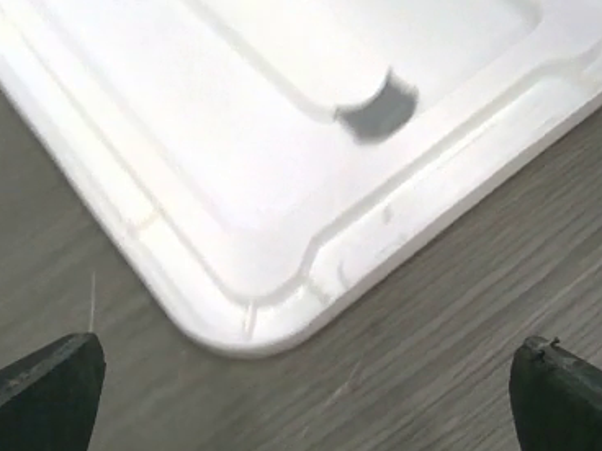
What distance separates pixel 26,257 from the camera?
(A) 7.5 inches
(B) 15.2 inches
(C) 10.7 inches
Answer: C
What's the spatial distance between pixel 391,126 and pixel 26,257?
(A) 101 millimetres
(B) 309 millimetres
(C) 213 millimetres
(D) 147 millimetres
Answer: D
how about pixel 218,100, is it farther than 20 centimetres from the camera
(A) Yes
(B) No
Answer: A
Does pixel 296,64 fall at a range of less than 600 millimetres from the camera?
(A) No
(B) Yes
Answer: B
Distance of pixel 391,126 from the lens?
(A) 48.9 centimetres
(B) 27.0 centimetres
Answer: B
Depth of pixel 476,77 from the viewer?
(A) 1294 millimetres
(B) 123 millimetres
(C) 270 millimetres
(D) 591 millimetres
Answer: C
